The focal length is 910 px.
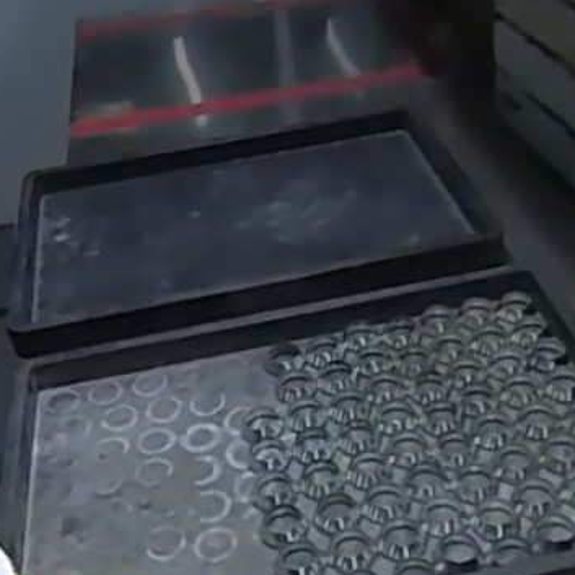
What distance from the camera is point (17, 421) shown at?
3.000ft

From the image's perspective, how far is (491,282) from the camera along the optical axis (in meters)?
0.956

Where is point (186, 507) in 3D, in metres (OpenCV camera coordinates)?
(-0.087, 0.188, 0.774)

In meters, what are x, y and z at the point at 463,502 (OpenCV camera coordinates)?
(0.145, 0.177, 0.737)

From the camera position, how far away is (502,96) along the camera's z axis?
4.183 feet

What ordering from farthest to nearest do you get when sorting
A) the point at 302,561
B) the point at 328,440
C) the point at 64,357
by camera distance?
the point at 64,357 → the point at 328,440 → the point at 302,561

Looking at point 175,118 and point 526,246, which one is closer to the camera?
point 526,246

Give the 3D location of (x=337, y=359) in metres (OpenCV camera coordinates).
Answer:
(0.051, 0.072, 0.906)

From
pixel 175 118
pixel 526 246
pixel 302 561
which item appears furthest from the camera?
pixel 175 118

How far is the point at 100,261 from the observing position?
1.146m

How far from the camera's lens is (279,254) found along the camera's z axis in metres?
1.117

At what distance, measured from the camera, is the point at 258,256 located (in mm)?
1118

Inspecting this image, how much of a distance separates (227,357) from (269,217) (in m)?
0.295

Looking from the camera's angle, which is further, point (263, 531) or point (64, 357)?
point (64, 357)

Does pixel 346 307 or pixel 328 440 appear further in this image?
pixel 346 307

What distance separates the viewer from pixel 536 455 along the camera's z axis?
774mm

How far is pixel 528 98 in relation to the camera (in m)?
1.203

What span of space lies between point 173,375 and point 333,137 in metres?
0.538

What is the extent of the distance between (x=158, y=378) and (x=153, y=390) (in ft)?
0.046

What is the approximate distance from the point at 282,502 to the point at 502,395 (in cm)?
23.7

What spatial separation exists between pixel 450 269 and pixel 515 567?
1.262ft

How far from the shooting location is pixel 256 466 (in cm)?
80.2

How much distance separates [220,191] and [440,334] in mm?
477
